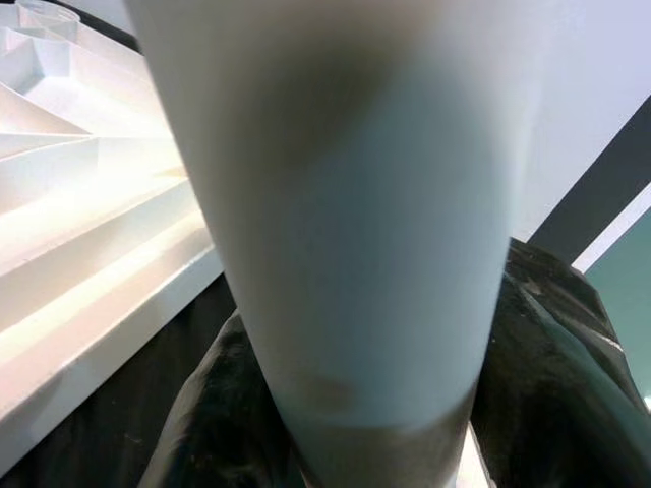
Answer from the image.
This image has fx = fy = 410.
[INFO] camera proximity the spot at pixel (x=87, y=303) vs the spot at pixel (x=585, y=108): The spot at pixel (x=87, y=303)
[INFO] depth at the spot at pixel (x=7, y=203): 21.9 centimetres
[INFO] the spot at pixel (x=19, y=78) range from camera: 33.1 centimetres
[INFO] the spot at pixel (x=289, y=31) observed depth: 3.9 centimetres
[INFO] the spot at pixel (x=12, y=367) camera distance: 15.7 centimetres
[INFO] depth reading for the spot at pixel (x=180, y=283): 23.2 centimetres
